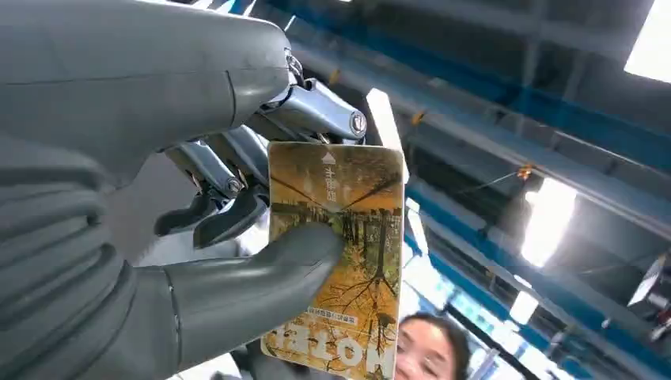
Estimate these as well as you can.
So how far away from us is point column 611, row 192 in this picture? Give it in meters. Reply in plain English.
Maybe 1.83 metres.
What distance is point column 650, row 289 from the camera at? Give it in meters. Reply in plain English.
It's about 1.56 metres away.
So how far away from us is point column 579, row 184 in this picture? Give it in meters. Reply in plain English.
That's 1.90 metres.
What depth would a depth sensor at the camera report for point column 513, row 147? Give it in meters. Reply in plain English.
Around 2.16 metres.
